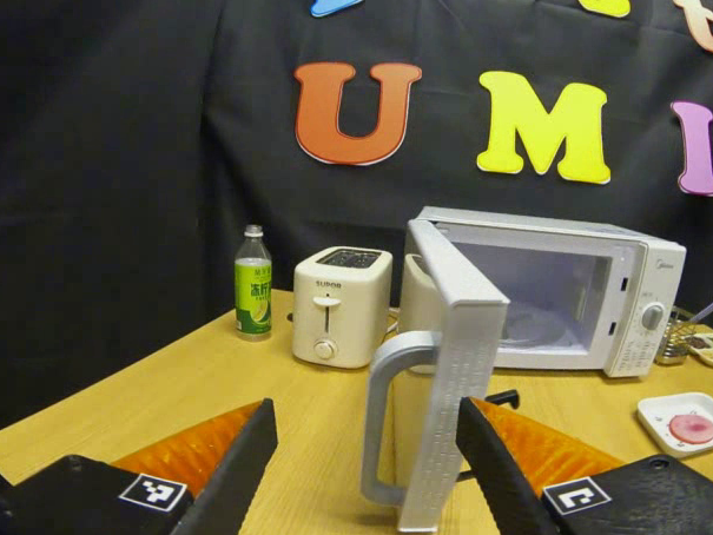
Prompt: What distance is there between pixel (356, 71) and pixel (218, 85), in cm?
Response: roughly 34.0 centimeters

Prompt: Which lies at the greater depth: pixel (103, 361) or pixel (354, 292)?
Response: pixel (103, 361)

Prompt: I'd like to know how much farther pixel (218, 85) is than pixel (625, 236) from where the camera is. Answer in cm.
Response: roughly 34.6 centimeters

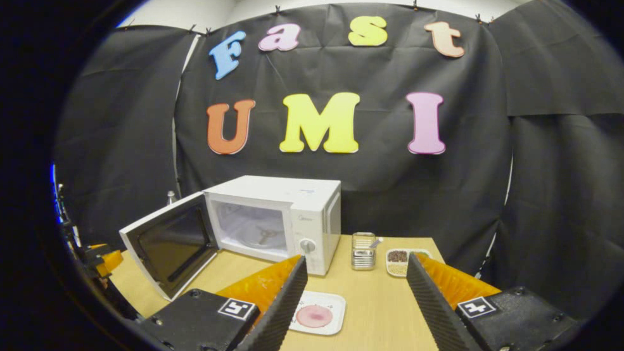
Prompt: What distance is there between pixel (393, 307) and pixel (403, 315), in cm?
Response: roughly 4.0 centimeters

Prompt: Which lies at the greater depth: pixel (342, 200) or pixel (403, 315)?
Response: pixel (342, 200)

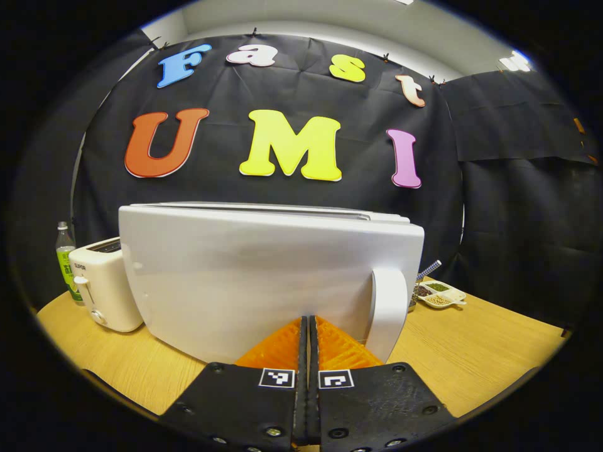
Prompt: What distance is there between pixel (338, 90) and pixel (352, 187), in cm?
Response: roughly 48.2 centimeters

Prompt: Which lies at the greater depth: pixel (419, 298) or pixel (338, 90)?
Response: pixel (338, 90)

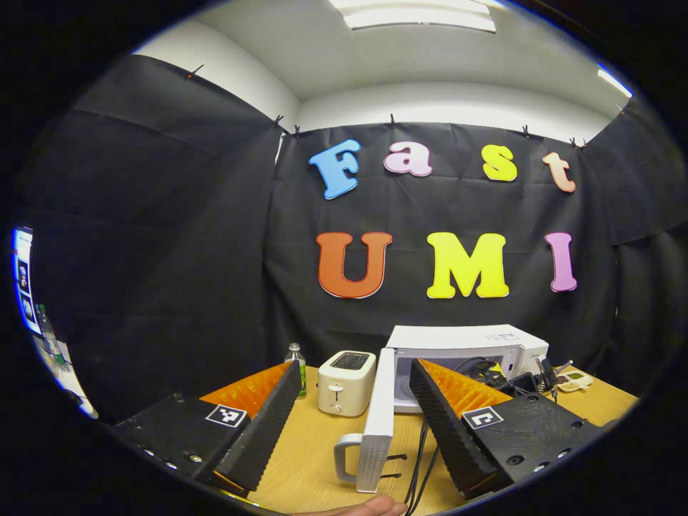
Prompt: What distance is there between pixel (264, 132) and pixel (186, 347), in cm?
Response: roughly 108.0 centimeters

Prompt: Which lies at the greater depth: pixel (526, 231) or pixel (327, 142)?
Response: pixel (327, 142)

